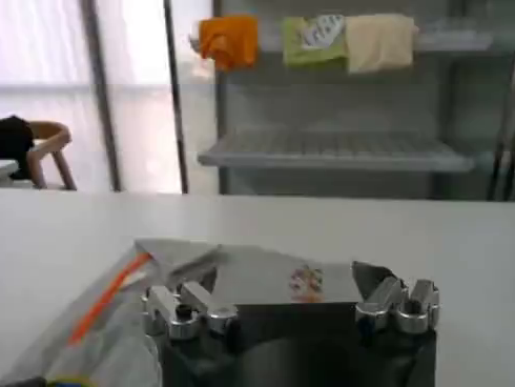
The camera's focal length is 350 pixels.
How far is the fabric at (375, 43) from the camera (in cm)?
101.8
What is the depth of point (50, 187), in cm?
161.8
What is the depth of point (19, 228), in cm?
52.2
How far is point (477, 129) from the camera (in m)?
1.318
